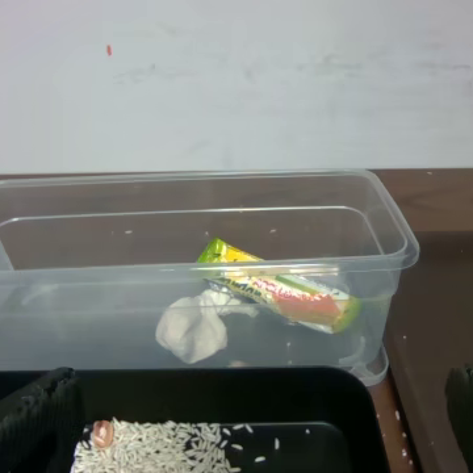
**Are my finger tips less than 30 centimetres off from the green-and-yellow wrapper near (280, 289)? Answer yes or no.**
yes

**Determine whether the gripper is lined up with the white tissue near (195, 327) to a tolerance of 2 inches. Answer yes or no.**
no

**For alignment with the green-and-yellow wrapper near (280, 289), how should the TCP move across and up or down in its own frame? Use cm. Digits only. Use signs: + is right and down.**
[1.0, 6.6]

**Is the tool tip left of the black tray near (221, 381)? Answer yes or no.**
no

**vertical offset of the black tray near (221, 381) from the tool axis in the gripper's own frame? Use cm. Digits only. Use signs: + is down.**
12.2

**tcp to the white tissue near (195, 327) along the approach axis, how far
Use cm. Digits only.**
14.6

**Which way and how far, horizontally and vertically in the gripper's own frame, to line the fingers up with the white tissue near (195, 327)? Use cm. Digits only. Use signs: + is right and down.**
[-4.3, 9.8]

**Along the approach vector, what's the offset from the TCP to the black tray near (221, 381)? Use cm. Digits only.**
12.5

